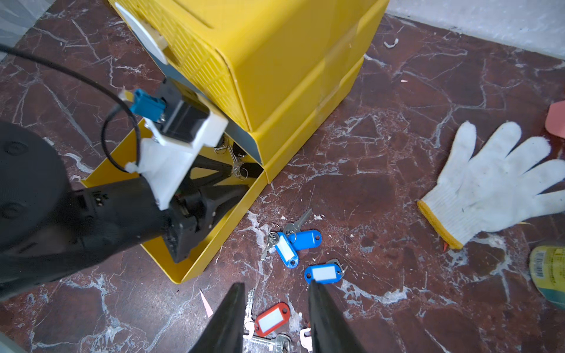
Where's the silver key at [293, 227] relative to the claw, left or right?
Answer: right
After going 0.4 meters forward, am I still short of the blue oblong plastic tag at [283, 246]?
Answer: no
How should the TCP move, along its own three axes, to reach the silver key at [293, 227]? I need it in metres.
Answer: 0.022 meters right / 0.099 meters down / 0.164 meters forward
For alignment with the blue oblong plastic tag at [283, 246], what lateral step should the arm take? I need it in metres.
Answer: 0.008 meters right
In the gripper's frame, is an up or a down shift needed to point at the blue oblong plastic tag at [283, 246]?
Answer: down
